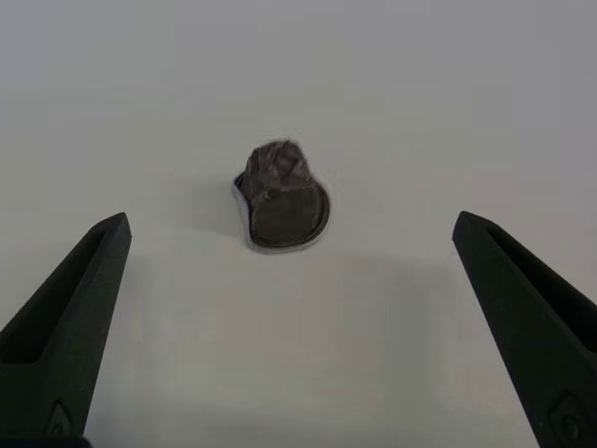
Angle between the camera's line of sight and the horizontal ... 62°
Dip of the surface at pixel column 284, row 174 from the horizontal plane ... 2°
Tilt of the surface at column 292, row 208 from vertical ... 11°
